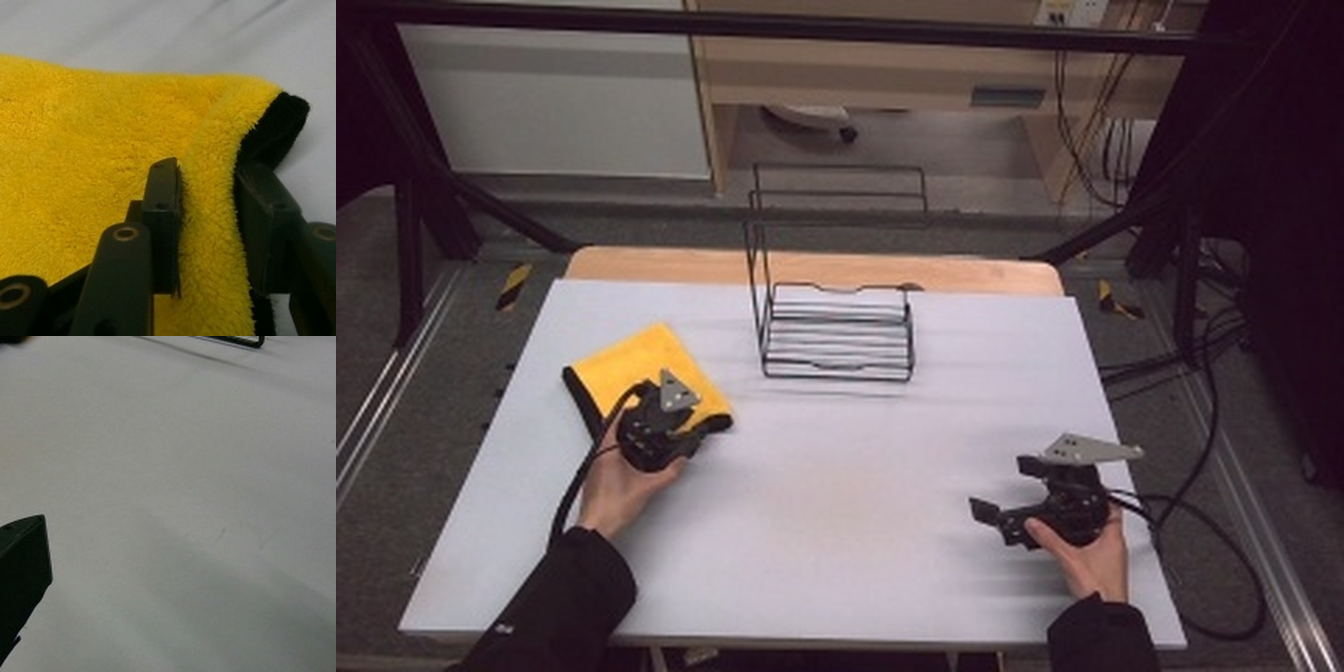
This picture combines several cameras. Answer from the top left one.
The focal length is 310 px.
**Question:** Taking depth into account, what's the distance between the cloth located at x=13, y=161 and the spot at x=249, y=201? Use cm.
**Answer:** 9.0 cm

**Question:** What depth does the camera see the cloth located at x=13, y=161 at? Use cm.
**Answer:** 11.9 cm

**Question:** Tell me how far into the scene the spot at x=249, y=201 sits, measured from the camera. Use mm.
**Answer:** 79 mm

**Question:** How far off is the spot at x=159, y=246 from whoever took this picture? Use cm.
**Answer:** 7.4 cm

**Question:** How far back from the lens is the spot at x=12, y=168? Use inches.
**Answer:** 4.5 in

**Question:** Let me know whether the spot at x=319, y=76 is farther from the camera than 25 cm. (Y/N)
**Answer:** N

